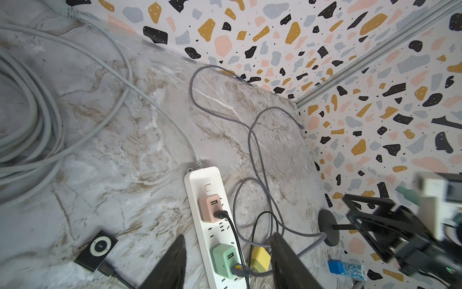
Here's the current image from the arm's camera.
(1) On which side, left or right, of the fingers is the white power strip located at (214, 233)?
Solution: Left, as far as I can tell.
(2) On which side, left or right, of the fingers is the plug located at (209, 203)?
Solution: Left, as far as I can tell.
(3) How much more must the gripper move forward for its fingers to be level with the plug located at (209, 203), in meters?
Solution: 0.141 meters.
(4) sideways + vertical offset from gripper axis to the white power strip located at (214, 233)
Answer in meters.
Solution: The sideways and vertical offset from the gripper's axis to the white power strip located at (214, 233) is 0.026 meters to the left and 0.178 meters down.
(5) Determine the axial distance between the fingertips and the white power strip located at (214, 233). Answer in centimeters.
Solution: The white power strip located at (214, 233) is 14.3 centimeters ahead.
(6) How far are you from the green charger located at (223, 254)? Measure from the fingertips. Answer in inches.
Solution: 8.0 inches away.
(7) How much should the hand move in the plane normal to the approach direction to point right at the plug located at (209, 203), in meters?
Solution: The alignment correction needed for the plug located at (209, 203) in the gripper's own frame is 0.031 meters to the left and 0.107 meters down.
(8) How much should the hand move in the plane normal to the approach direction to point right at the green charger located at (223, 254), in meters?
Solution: To center the green charger located at (223, 254) on the tool axis, the gripper moves 0.007 meters to the left and 0.174 meters down.
